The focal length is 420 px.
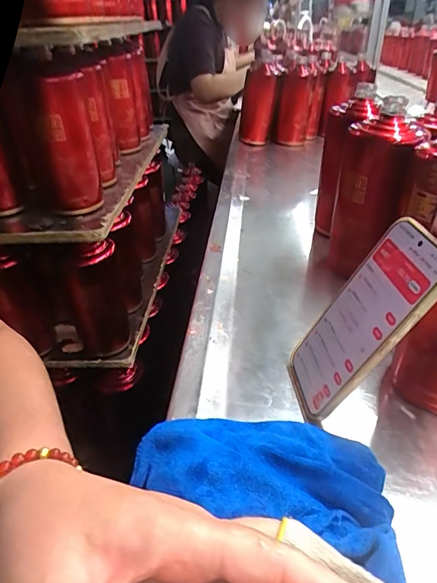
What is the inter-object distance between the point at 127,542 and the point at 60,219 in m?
0.447

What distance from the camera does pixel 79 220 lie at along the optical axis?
1.751 ft

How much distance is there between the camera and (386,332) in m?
0.292

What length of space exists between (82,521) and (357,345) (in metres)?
0.221

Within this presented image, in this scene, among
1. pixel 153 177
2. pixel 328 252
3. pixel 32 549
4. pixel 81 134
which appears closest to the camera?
pixel 32 549

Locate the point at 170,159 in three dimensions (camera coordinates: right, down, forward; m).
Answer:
(-0.192, -0.532, 1.686)

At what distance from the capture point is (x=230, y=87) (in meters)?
1.161

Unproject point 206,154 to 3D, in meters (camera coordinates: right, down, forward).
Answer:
(-0.044, -0.487, 1.486)

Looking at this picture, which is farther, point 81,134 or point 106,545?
point 81,134

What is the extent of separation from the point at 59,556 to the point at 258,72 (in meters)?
0.952

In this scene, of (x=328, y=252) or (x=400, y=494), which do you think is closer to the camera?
(x=400, y=494)

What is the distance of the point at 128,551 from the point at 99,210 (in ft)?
1.516

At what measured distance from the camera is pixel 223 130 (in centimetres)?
144.5

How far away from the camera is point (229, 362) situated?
0.392 metres

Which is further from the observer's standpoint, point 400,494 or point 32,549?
point 400,494

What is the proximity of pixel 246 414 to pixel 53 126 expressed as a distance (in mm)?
372

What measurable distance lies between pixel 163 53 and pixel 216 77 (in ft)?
1.049

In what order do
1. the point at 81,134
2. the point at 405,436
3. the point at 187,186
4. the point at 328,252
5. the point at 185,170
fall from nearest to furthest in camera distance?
the point at 405,436 < the point at 81,134 < the point at 328,252 < the point at 187,186 < the point at 185,170

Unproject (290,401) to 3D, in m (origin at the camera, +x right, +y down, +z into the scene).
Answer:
(0.061, 0.093, 0.355)

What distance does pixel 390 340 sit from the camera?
0.934 feet

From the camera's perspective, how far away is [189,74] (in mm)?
1300

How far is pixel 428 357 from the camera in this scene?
1.050 feet

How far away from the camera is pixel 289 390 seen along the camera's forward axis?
1.193ft
